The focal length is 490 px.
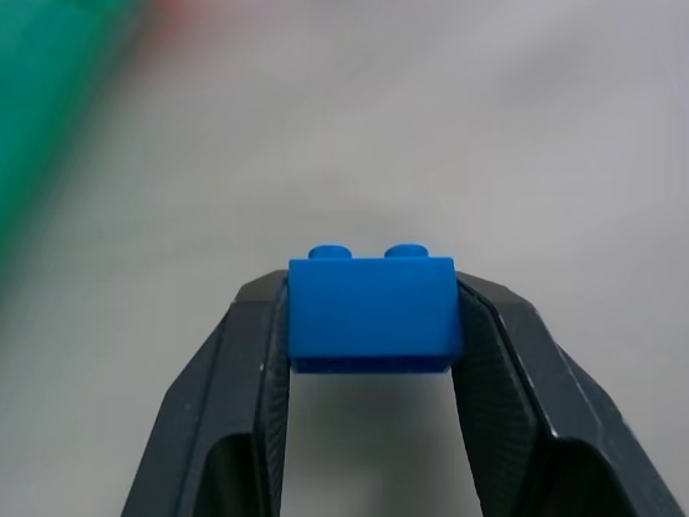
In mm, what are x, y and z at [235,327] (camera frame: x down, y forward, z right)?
(10, 71, -16)

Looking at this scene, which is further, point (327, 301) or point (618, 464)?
point (327, 301)

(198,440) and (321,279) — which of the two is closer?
(198,440)

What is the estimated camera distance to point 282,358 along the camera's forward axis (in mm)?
77

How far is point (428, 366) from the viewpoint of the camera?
86 millimetres

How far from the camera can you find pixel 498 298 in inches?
2.98

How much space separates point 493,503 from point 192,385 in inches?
1.78

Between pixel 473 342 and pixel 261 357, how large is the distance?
0.034m

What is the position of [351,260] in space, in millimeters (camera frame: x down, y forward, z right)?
(0, 87, 1)

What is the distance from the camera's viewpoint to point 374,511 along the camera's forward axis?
0.077 metres

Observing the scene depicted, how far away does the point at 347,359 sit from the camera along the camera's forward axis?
83mm

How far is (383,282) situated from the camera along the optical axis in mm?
85

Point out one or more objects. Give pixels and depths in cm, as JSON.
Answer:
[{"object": "small blue block", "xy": [369, 308], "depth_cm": 8.4}]

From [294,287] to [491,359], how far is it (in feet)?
0.115

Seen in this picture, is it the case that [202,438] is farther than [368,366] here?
No

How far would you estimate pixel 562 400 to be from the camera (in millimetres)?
60

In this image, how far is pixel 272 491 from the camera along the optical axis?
0.065 meters
